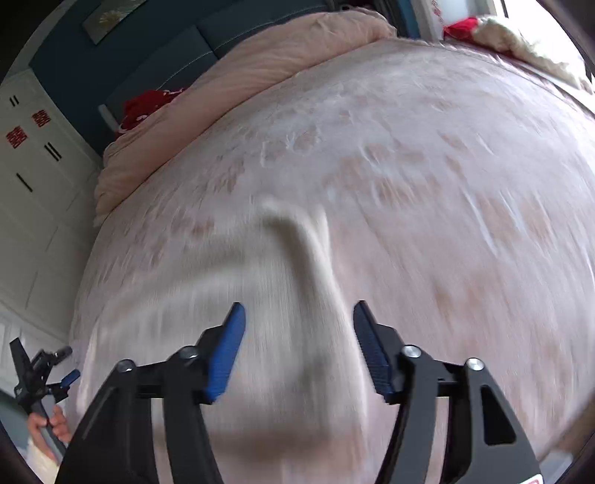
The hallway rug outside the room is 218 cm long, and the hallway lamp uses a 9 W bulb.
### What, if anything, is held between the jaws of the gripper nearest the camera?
Nothing, the jaws are open

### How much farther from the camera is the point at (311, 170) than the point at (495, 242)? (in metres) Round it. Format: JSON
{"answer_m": 0.15}

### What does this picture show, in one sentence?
An open black gripper with blue pads is above a bed with pale pink bedding, while a hand and another gripper are visible at the lower left and white cabinets stand behind.

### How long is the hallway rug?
218 cm

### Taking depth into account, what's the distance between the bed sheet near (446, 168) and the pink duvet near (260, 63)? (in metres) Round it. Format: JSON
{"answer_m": 0.85}

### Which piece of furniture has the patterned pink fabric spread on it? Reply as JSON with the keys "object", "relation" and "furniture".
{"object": "patterned pink fabric", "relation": "on", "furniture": "bed"}

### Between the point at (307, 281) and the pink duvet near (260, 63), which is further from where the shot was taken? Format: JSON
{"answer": "pink duvet near (260, 63)"}

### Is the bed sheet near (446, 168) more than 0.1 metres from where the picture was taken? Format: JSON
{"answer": true}

